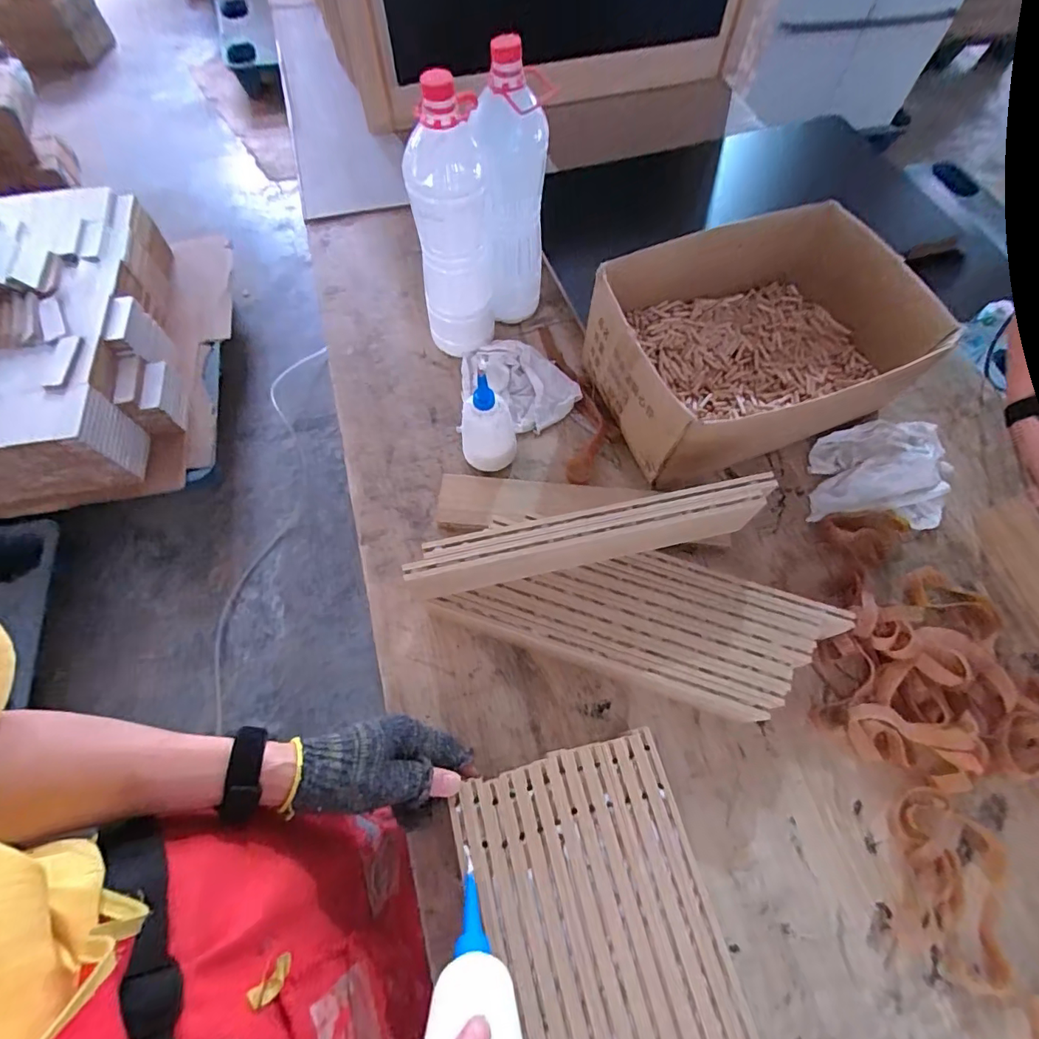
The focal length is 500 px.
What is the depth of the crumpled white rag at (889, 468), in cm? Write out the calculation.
Edge pixels: (808, 470), (952, 470)
True span ≈ 18.1 cm
Span in the image = 952 − 808 = 144 px
Depth = focal length × true span ÷ span in the image = 500 × 18.1 ÷ 144 = 62.8 cm
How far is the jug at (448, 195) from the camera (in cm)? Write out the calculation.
Edge pixels: (426, 70), (473, 351)
True span ≈ 33.6 cm
Span in the image = √((473 − 426)² + (351 − 70)²) = 285 px
Depth = focal length × true span ÷ span in the image = 500 × 33.6 ÷ 285 = 58.9 cm
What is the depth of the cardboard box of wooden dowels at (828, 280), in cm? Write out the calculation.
Edge pixels: (599, 393), (912, 270)
True span ≈ 42.1 cm
Span in the image = √((912 − 599)² + (393 − 270)²) = 336 px
Depth = focal length × true span ÷ span in the image = 500 × 42.1 ÷ 336 = 62.6 cm
